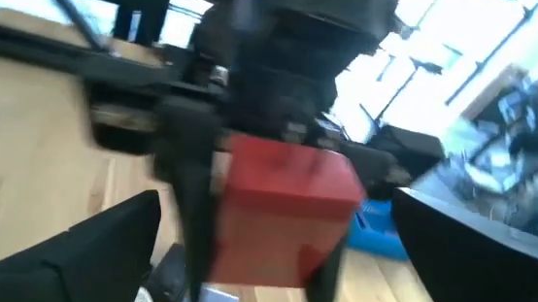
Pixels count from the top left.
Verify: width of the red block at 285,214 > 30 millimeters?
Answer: Yes.
